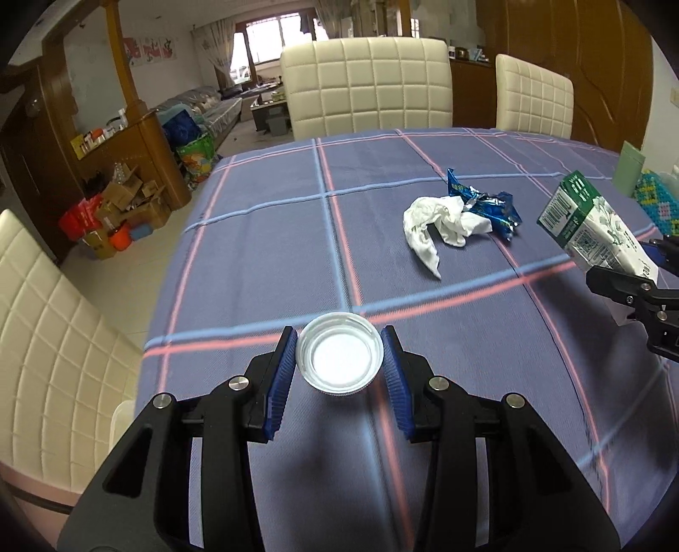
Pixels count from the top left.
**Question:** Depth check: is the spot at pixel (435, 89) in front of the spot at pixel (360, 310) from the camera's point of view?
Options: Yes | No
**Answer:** No

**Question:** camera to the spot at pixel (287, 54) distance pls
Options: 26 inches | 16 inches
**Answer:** 16 inches

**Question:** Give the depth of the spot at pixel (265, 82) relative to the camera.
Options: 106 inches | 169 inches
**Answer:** 169 inches

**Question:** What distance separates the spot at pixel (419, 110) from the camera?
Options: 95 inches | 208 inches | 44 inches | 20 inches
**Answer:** 20 inches

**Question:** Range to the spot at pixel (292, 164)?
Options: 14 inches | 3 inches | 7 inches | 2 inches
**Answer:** 14 inches

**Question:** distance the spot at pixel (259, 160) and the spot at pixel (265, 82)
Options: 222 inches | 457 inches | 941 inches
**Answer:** 222 inches

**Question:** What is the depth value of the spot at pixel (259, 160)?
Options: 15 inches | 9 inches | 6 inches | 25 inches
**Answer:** 15 inches

